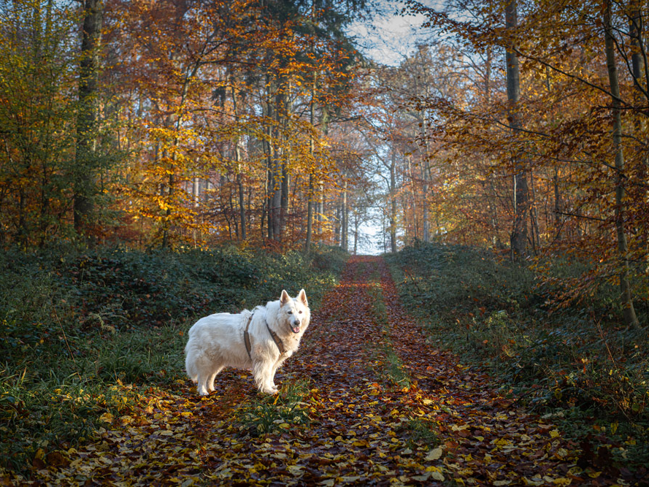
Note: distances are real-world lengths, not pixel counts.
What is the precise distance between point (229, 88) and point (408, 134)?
19.1 m

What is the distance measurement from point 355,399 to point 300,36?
18800 millimetres

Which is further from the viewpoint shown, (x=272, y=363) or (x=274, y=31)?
(x=274, y=31)

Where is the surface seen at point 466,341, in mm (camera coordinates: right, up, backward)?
(2980, -2054, -8151)

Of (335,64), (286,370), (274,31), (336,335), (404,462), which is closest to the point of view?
(404,462)

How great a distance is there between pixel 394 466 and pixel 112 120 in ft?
44.2

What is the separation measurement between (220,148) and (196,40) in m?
7.95

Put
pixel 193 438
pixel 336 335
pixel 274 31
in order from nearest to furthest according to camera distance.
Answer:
pixel 193 438
pixel 336 335
pixel 274 31

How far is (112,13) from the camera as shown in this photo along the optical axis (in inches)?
675

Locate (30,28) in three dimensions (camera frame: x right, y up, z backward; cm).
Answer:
(-875, 640, -1209)

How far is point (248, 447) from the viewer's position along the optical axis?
417 cm

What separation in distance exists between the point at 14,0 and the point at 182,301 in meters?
10.1

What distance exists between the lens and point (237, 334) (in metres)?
6.06

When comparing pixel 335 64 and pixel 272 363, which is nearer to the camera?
pixel 272 363

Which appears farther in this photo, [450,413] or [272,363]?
[272,363]

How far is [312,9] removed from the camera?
1910 centimetres

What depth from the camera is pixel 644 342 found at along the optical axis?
6.22m

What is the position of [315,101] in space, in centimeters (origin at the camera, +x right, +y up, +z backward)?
(-45, 699, -1946)

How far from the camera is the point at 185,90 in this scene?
45.9ft

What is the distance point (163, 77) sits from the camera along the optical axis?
14856mm

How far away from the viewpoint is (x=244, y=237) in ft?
73.4

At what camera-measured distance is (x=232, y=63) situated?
51.4ft

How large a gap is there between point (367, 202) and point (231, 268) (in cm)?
3106
